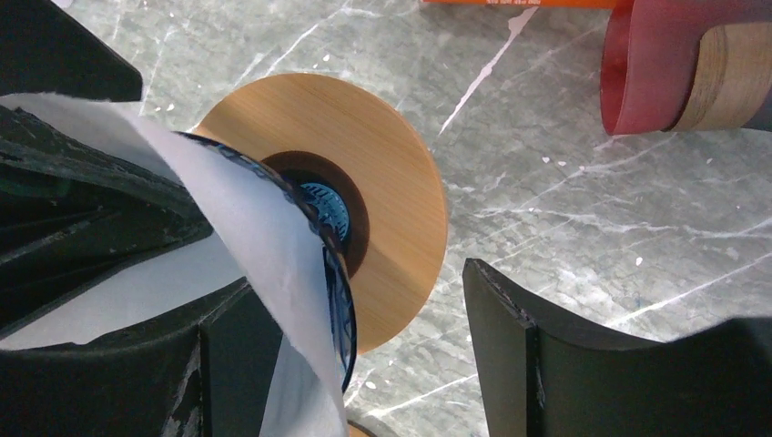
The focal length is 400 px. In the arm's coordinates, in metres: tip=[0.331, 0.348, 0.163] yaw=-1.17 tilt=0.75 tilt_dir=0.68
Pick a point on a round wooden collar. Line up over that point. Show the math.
Round wooden collar: at (304, 122)
Spot straight below the gripper: (383, 260)
Offset right in the picture ≈ -0.033 m
Offset up in the picture ≈ 0.054 m
Picture right, in the arm's axes = (cos(yaw), sin(yaw)) = (cos(-1.17), sin(-1.17)) = (0.390, -0.921)
Picture up, in the arm's axes = (-sin(yaw), cos(yaw)) = (0.921, 0.390)
Move = offset right × picture right + offset up × picture up = -0.033 × (0.390, -0.921) + 0.054 × (0.921, 0.390) = (0.037, 0.051) m
New position = tip + move = (0.331, 0.348) + (0.037, 0.051) = (0.368, 0.399) m
Length of the move = √(0.037² + 0.051²) = 0.063 m
Lined up before the move (within 0.02 m)? 0.063 ≥ 0.02, so no
